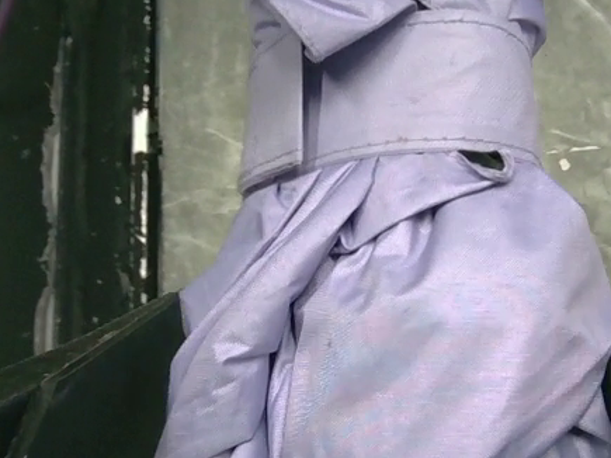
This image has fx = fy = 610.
Prompt: Find the distance between the folded fabric at (401, 364) and the camera.
Response: Roughly 9.6 cm.

Prompt: Tell me the distance between the camera and pixel (54, 322).
Response: 41.0 cm.

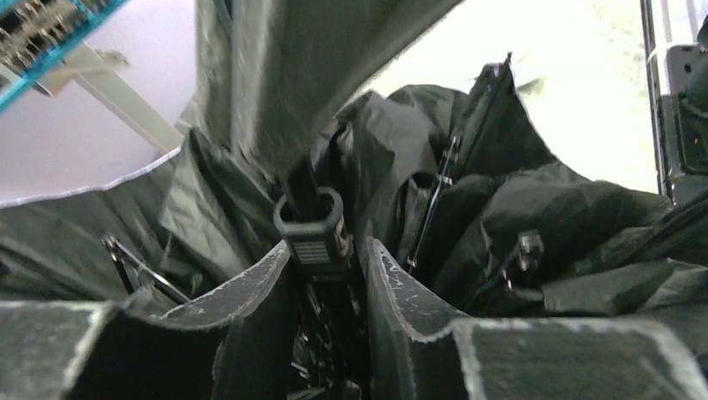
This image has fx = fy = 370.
Prompt: Find the distance between the black runner at (312, 239) and the camera.
Response: Roughly 9.6 cm.

Prompt: Tell me the distance between the camera and pixel (437, 203).
Response: 19.6 cm.

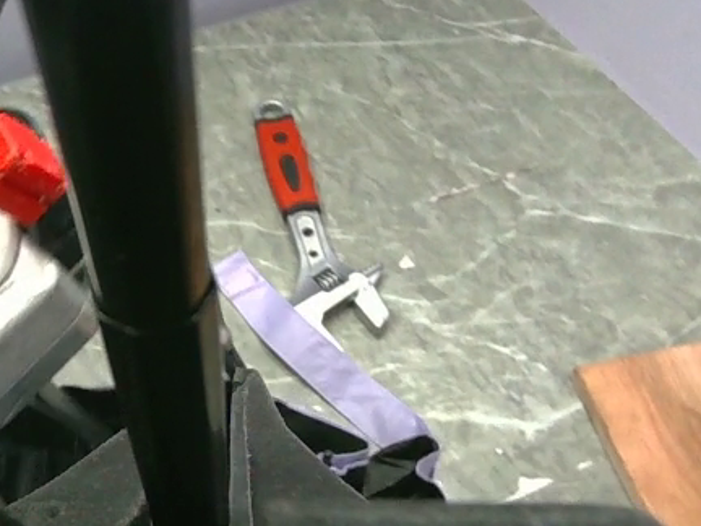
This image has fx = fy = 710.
Prompt: Find the distance between the thin black shaft at (116, 153) and the camera.
Response: Roughly 4.2 cm.

Prompt: Tell me the distance between the camera and the red-handled wrench at (297, 177).
Response: 55.9 cm.

